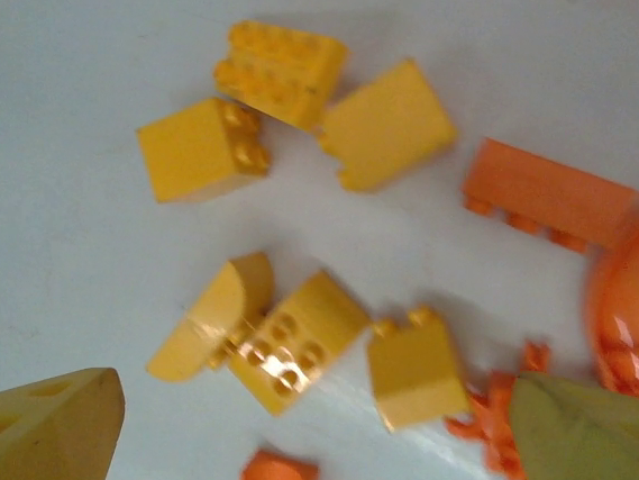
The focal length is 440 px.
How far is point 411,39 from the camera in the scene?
0.572ft

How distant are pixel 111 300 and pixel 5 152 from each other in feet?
0.340

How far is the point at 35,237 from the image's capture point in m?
0.236

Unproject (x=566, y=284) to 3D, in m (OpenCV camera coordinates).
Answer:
(0.093, 0.017, 0.167)

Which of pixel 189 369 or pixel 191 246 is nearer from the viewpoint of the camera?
pixel 189 369

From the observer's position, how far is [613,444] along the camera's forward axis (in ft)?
0.213

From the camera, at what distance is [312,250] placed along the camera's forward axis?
0.634 feet

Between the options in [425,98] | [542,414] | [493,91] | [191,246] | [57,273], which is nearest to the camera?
[542,414]

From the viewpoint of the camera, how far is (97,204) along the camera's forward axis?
0.730ft

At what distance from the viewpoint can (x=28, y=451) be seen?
0.065m

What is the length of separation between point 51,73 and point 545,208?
23.9cm

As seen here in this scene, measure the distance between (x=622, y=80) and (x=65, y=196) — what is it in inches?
9.98

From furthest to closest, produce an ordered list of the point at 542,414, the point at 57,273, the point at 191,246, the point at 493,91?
the point at 57,273 → the point at 191,246 → the point at 493,91 → the point at 542,414

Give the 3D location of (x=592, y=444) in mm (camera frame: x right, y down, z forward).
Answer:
(43, 32, 69)

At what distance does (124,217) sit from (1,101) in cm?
10.0

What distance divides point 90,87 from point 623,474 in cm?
24.7

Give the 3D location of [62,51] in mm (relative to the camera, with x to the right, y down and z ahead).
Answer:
(-132, -97, 220)

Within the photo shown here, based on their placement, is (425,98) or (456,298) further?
(456,298)

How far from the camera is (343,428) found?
7.76 inches

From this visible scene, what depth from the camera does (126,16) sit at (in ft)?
0.684

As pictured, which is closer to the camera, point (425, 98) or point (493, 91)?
point (425, 98)

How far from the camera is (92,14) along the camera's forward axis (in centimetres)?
21.3

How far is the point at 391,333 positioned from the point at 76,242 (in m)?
0.168
